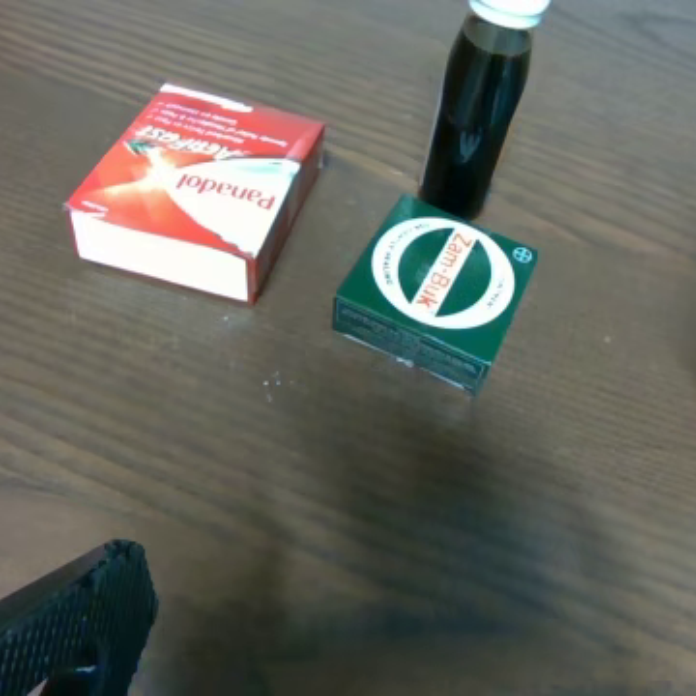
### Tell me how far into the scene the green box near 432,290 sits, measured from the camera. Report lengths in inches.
9.3 in

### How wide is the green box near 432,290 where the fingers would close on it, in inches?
2.5 in

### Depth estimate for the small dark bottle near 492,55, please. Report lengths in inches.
9.2 in

